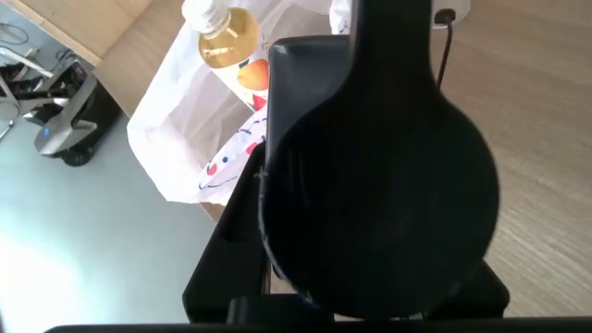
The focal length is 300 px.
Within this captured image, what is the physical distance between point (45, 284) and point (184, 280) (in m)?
0.742

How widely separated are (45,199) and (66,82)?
614 millimetres

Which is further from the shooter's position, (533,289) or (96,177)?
(96,177)

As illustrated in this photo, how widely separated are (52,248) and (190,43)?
5.091 ft

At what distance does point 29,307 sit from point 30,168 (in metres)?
0.808

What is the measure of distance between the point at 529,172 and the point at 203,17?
1.064 ft

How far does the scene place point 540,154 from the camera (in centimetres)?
27.2

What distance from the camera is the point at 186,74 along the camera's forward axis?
0.354 m

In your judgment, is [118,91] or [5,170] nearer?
[118,91]

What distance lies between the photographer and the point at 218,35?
285 millimetres

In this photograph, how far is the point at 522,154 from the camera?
278mm

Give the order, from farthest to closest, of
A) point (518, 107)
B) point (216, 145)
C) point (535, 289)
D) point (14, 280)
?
point (14, 280), point (216, 145), point (518, 107), point (535, 289)

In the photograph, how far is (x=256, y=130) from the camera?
11.39 inches

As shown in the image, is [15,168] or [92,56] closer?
[92,56]

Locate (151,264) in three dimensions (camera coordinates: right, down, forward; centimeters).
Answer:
(-57.3, 39.0, 117.6)

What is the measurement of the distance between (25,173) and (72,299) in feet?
3.034

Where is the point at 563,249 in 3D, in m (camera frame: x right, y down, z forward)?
(0.214, 0.068, 0.240)

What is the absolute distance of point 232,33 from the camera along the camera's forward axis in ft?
0.955

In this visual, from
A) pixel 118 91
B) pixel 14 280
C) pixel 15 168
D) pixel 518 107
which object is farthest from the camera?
pixel 15 168

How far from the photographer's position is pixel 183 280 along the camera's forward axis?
1105 mm

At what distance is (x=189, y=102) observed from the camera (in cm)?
37.6

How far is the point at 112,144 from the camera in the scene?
153.3cm

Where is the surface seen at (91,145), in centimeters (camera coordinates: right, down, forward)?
(-100.8, -9.5, 146.1)
